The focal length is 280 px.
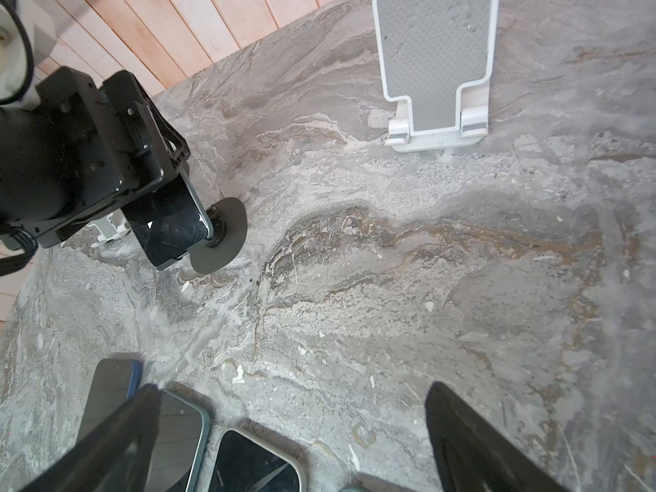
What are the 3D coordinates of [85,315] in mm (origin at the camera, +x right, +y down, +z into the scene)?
(-335, 91, 339)

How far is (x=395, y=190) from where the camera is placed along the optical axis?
22.8cm

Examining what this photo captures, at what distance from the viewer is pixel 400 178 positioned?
0.755 feet

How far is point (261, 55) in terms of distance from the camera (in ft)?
1.287

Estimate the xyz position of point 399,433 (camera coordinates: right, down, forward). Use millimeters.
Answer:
(40, 102, 169)

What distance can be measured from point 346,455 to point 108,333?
312 millimetres

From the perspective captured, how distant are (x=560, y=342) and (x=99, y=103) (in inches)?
10.91

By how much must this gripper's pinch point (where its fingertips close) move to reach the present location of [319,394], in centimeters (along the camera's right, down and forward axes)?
(0.7, 4.7, 9.8)

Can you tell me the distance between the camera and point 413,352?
0.181 meters

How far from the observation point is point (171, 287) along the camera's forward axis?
0.290m

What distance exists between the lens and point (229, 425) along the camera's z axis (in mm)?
208

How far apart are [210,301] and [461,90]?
269mm

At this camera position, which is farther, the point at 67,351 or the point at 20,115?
the point at 67,351

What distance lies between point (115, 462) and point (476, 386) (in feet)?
0.555

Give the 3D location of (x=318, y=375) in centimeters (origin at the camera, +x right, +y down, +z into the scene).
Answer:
(-0.8, 8.6, 19.7)

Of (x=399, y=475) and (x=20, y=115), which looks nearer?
(x=20, y=115)

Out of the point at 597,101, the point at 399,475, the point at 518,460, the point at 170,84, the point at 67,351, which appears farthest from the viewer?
the point at 170,84

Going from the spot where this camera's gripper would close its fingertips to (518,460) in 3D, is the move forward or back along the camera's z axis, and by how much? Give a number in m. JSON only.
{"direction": "back", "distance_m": 0.027}

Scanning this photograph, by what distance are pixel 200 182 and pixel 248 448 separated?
11.18 inches

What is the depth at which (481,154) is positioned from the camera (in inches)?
8.35

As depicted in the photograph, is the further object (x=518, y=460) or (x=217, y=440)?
(x=217, y=440)

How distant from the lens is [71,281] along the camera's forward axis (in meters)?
0.389

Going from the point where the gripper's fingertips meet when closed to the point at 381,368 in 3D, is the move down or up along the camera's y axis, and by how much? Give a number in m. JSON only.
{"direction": "down", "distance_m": 0.025}

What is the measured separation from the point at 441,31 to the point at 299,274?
181 mm

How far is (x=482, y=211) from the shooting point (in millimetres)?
198

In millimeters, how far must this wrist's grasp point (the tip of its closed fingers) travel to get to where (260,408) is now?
134

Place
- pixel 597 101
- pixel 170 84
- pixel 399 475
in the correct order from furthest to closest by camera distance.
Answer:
1. pixel 170 84
2. pixel 597 101
3. pixel 399 475
